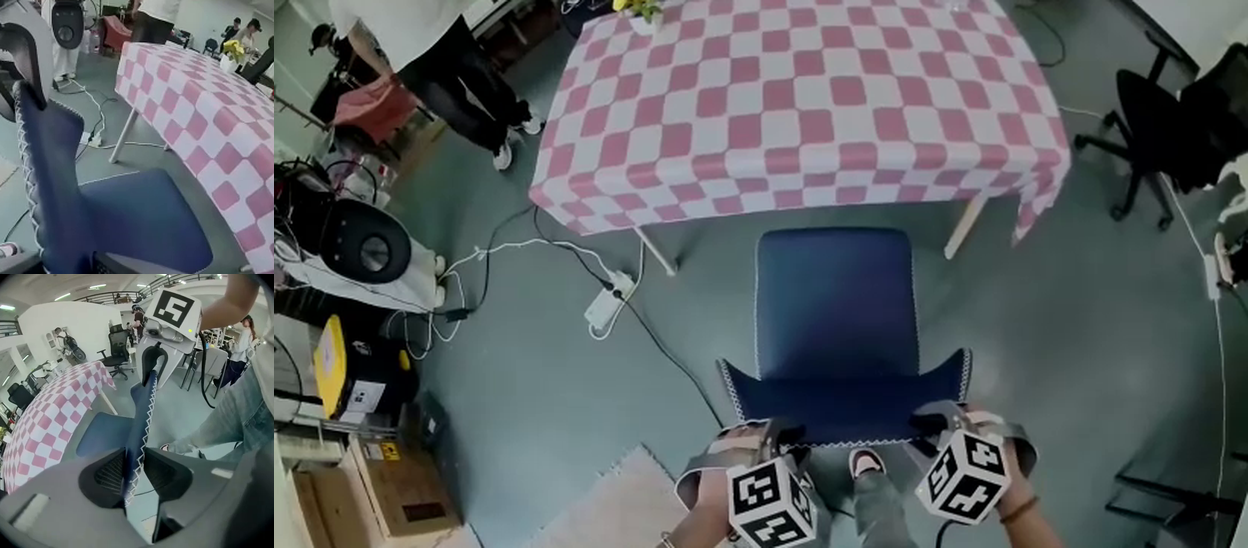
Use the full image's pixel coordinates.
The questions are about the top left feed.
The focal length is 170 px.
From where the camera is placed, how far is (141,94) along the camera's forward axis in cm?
75.8

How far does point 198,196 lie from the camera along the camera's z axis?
123.7 cm

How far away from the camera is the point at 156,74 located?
0.670 meters

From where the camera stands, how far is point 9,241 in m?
0.567

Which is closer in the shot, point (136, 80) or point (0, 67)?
point (136, 80)

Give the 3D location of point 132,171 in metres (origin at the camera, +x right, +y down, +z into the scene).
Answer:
(-0.026, 0.230, 1.180)

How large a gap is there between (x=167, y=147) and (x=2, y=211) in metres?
1.295

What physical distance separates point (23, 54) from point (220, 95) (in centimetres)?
54.7

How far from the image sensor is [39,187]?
87mm

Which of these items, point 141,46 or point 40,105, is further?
point 141,46

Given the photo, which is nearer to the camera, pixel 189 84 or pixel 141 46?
pixel 189 84

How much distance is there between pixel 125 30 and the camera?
3.691 metres

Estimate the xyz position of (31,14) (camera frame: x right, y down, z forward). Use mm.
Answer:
(-88, -124, 133)

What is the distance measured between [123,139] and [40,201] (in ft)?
3.287

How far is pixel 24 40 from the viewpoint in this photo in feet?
0.453

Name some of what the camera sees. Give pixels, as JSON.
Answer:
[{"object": "fabric", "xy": [53, 181]}]

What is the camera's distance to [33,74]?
0.479 feet

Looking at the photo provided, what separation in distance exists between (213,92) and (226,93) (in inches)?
2.99
